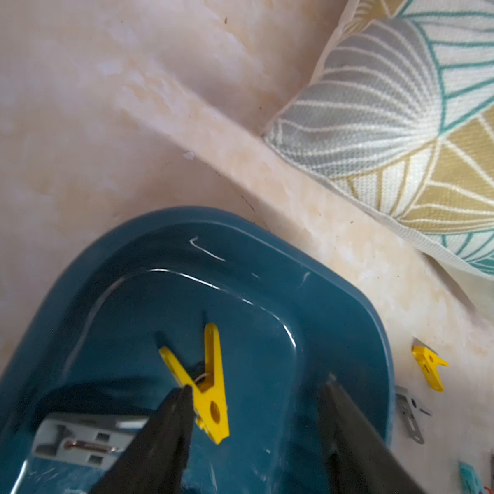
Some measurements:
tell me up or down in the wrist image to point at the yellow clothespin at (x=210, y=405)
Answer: down
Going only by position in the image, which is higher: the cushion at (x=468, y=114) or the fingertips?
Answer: the cushion at (x=468, y=114)
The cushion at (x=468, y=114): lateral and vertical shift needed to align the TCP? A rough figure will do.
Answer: 9 cm to the right; 8 cm up
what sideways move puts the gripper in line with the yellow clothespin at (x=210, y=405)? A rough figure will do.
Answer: 2 cm to the left
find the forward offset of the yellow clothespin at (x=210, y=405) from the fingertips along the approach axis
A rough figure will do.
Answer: 3 cm
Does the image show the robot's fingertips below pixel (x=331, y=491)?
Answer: no
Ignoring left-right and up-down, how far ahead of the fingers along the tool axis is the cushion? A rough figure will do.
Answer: 6 cm
